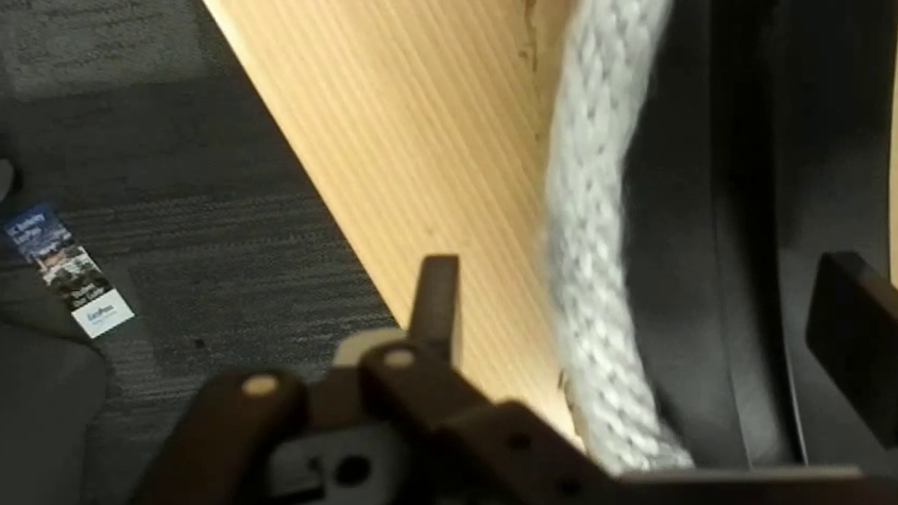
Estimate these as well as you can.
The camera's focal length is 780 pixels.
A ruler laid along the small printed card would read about 0.7ft.
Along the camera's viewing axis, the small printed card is 4.0ft out.
